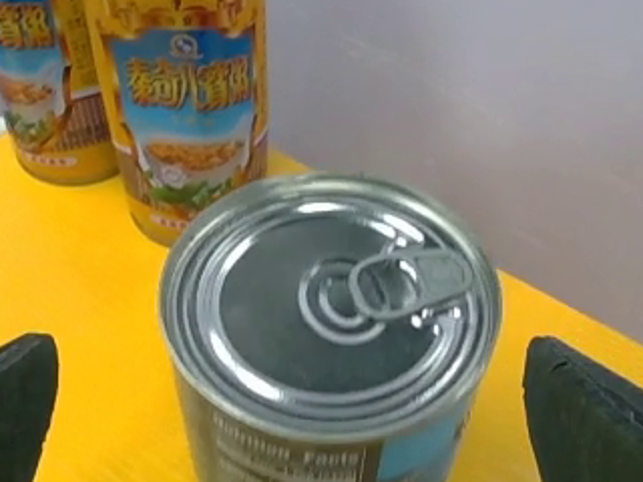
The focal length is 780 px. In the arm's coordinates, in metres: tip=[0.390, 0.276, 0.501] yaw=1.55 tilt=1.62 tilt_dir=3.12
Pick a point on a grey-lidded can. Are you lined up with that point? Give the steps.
Grey-lidded can: at (330, 304)
Spot straight below the gripper: (284, 480)
Gap right in the image ≈ 0.010 m
Gap up in the image ≈ 0.039 m
Image right, in the arm's axes = (cos(yaw), sin(yaw)) = (cos(1.55), sin(1.55)) = (0.021, 1.000)
Image up, in the arm's axes = (-sin(yaw), cos(yaw)) = (-1.000, 0.021)
Move = gap right × image right + gap up × image up = 0.010 × (0.021, 1.000) + 0.039 × (-1.000, 0.021) = (-0.039, 0.011) m
Goal = tip + move = (0.390, 0.276) + (-0.039, 0.011) = (0.351, 0.287) m
Length of the move = √((-0.039)² + 0.011²) = 0.041 m
Lined up (within 0.02 m)? 0.041 ≥ 0.02, so no
